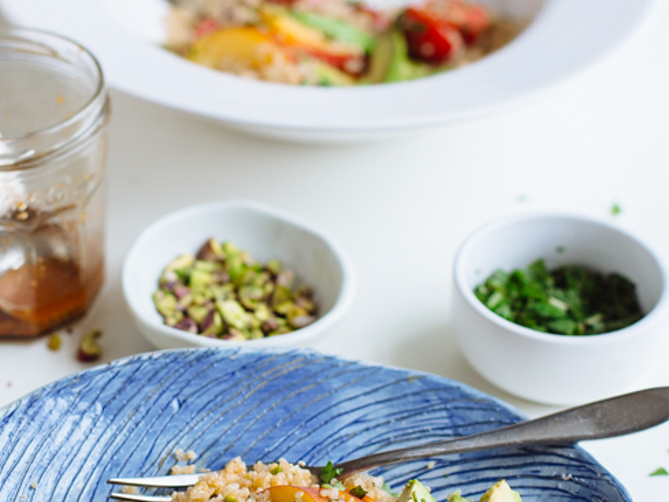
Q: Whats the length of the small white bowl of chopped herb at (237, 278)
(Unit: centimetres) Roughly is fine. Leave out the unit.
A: 8
